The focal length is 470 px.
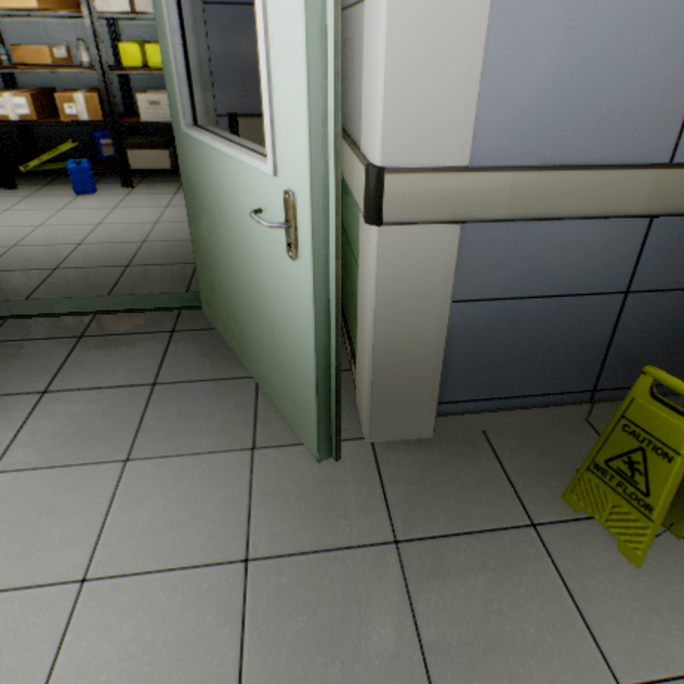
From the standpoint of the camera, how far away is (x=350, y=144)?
1.74 metres

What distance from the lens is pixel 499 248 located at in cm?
166

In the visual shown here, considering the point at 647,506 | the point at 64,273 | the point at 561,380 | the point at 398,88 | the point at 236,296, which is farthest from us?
the point at 64,273

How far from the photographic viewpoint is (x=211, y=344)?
8.81 feet

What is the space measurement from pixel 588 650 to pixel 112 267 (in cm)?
355

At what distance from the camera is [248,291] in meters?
2.06

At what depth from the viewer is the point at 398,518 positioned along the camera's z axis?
5.69ft

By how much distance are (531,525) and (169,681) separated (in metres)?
1.22

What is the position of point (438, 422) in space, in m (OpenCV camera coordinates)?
(0.42, 0.34, 2.05)

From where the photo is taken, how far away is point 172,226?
434cm

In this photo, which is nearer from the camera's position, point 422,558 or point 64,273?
point 422,558

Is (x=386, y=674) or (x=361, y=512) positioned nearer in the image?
(x=386, y=674)

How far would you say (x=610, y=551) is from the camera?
1618mm

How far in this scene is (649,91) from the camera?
4.66 feet

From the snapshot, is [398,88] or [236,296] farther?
[236,296]

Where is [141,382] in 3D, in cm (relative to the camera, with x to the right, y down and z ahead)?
(-99, 19, 240)

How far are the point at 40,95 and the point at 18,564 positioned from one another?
5.26 m

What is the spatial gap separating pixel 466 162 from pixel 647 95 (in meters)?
0.61

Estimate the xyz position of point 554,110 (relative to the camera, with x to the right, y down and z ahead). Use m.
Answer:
(0.66, -0.72, 1.42)

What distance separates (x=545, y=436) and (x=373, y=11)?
175cm

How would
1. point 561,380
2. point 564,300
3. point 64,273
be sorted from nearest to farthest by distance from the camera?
point 564,300 → point 561,380 → point 64,273

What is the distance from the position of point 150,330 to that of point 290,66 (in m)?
1.98

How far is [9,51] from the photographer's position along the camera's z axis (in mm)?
5193
